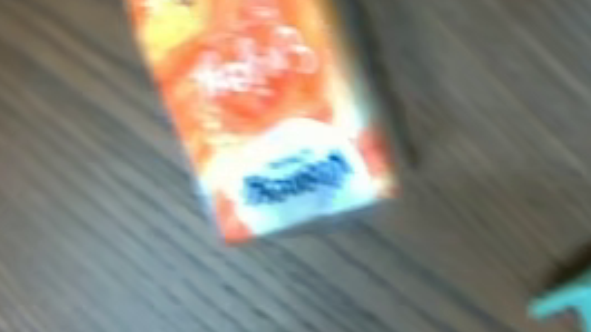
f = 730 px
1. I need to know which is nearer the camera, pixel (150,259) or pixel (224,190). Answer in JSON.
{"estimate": "pixel (224,190)"}
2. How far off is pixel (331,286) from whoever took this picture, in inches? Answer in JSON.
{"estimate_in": 8.4}
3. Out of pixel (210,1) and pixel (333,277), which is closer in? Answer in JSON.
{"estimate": "pixel (210,1)"}
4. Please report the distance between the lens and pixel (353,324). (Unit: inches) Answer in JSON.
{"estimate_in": 8.4}
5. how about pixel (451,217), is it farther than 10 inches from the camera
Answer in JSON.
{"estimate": false}
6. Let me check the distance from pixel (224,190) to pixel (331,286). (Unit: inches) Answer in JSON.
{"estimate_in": 1.9}
